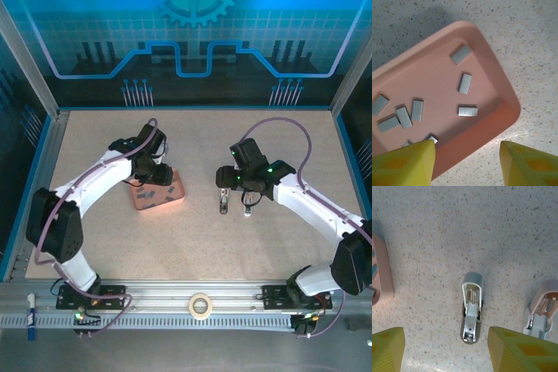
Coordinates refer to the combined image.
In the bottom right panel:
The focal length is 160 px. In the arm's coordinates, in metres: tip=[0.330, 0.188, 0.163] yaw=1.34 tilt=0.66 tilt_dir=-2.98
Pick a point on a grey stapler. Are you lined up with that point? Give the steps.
Grey stapler: at (471, 307)
Going straight down, the gripper lands at: (472, 314)
Gap right in the picture: about 0.000 m
Gap up in the picture: about 0.010 m
Picture right, in the arm's axes = (cos(yaw), sin(yaw)) = (cos(1.34), sin(1.34)) = (0.229, 0.973)
Picture up, in the arm's axes = (-sin(yaw), cos(yaw)) = (-0.973, 0.229)
Move = gap right * picture right + gap up * picture up = 0.000 * (0.229, 0.973) + 0.010 * (-0.973, 0.229) = (-0.010, 0.002) m
Goal = tip + move = (0.330, 0.188) + (-0.010, 0.002) = (0.320, 0.190) m
Distance to move = sqrt((-0.010)^2 + 0.002^2) = 0.010 m
Lined up (within 0.02 m)? 0.010 < 0.02, so yes
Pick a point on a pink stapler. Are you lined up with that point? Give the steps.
Pink stapler: at (543, 309)
Going straight down, the gripper lands at: (472, 314)
Gap right in the picture: about 0.083 m
Gap up in the picture: about 0.007 m
Picture right, in the arm's axes = (cos(yaw), sin(yaw)) = (cos(1.34), sin(1.34)) = (0.229, 0.973)
Picture up, in the arm's axes = (-sin(yaw), cos(yaw)) = (-0.973, 0.229)
Move = gap right * picture right + gap up * picture up = 0.083 * (0.229, 0.973) + 0.007 * (-0.973, 0.229) = (0.012, 0.082) m
Goal = tip + move = (0.330, 0.188) + (0.012, 0.082) = (0.342, 0.270) m
Distance to move = sqrt(0.012^2 + 0.082^2) = 0.083 m
Lined up (within 0.02 m)? 0.083 >= 0.02, so no
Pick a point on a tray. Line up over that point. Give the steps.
Tray: at (382, 264)
Going straight down, the gripper lands at: (472, 314)
Gap right in the picture: about -0.140 m
Gap up in the picture: about 0.077 m
Picture right, in the arm's axes = (cos(yaw), sin(yaw)) = (cos(1.34), sin(1.34)) = (0.229, 0.973)
Picture up, in the arm's axes = (-sin(yaw), cos(yaw)) = (-0.973, 0.229)
Move = gap right * picture right + gap up * picture up = -0.140 * (0.229, 0.973) + 0.077 * (-0.973, 0.229) = (-0.107, -0.119) m
Goal = tip + move = (0.330, 0.188) + (-0.107, -0.119) = (0.223, 0.069) m
Distance to move = sqrt((-0.107)^2 + (-0.119)^2) = 0.160 m
Lined up before the move (within 0.02 m)? 0.160 >= 0.02, so no
